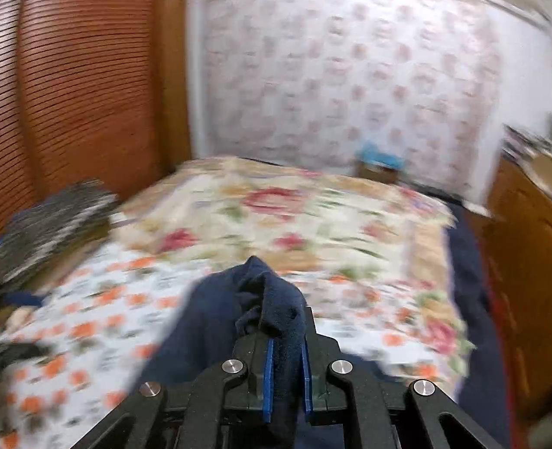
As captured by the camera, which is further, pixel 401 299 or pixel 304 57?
pixel 304 57

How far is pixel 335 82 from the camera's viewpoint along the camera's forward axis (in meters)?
1.64

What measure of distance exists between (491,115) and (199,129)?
7.403 feet

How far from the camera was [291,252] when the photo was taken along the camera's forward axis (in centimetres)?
79.9

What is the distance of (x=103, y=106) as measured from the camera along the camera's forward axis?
2.829 feet

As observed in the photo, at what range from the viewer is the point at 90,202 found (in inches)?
14.82

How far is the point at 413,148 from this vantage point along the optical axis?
5.380 feet

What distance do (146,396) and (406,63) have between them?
194.9 cm

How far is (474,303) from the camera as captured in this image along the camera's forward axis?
604mm

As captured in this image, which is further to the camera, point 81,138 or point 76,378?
point 81,138

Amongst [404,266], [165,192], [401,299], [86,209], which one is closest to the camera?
[86,209]

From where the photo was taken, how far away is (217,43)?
5.734ft

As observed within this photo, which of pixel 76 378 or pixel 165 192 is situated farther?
pixel 165 192

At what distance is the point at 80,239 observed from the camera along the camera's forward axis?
0.33m

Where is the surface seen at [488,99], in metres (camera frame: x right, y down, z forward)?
(1.378, -0.877, 1.245)

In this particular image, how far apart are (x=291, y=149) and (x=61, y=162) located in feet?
5.15

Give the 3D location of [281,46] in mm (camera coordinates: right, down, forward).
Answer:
(31, -1264, 1627)

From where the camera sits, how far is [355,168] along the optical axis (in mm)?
1816

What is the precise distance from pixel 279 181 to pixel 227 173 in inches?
10.23

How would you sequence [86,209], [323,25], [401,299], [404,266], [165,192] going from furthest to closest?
[323,25]
[165,192]
[404,266]
[401,299]
[86,209]

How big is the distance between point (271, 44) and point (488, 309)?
77.48 inches

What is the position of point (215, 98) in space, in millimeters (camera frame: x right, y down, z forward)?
(-483, -1023, 1991)

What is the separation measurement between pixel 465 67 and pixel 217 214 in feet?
5.78
